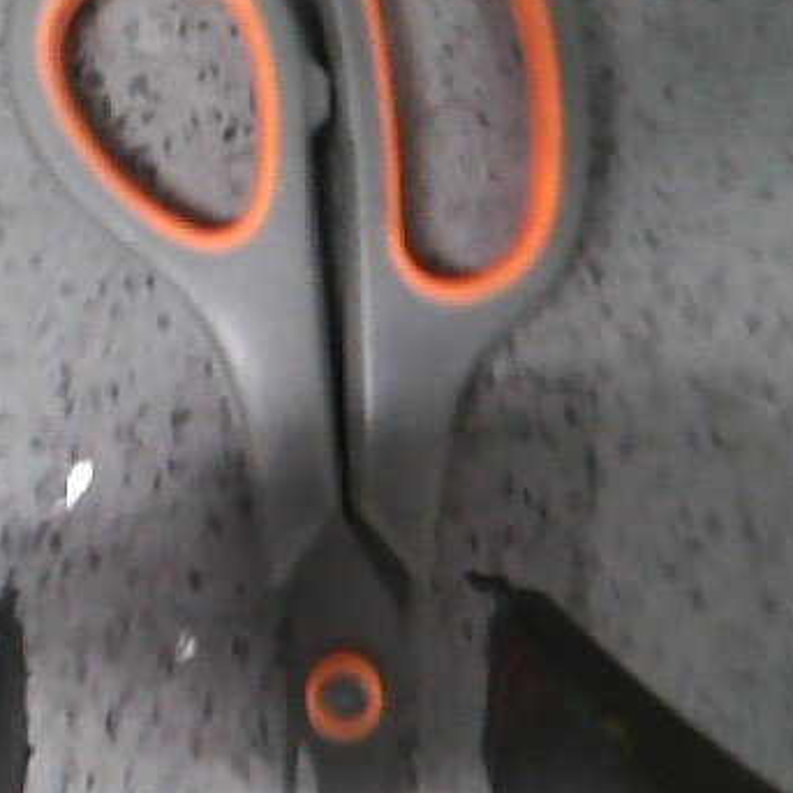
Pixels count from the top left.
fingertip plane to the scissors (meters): 0.05
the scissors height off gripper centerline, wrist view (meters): 0.02 up
